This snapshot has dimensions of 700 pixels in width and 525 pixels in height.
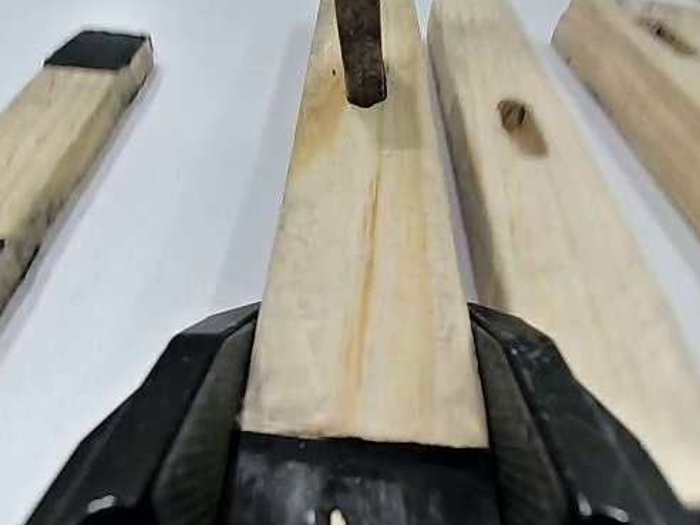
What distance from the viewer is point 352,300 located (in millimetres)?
83

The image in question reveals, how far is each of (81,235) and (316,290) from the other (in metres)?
0.078

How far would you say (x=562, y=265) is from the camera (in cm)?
10.0

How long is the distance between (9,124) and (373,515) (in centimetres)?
15.4

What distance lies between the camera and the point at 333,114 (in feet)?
0.386

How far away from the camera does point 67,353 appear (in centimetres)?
10.0

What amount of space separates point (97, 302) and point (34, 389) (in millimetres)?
24

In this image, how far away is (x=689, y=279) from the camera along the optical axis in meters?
0.134

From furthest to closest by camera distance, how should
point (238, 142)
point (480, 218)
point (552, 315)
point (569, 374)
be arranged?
point (238, 142), point (480, 218), point (552, 315), point (569, 374)

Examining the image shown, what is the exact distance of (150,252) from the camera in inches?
4.81

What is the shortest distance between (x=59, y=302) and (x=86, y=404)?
29 millimetres

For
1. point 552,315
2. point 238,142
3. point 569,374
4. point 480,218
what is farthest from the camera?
point 238,142

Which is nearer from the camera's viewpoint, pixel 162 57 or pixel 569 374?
pixel 569 374

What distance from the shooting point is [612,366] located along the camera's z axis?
0.085 m

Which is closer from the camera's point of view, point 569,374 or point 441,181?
point 569,374

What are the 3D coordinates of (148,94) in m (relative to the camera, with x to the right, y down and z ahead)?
(-0.075, -0.062, 0.172)

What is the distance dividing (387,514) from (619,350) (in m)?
0.061

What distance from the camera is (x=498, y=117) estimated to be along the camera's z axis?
14.3 cm

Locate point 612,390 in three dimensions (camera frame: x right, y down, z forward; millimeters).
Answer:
(52, 25, 81)

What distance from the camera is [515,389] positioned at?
62 mm

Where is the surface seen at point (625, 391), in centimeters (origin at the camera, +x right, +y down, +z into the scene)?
(5.5, 2.6, 8.1)

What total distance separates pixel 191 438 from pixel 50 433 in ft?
0.168

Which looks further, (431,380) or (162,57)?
(162,57)
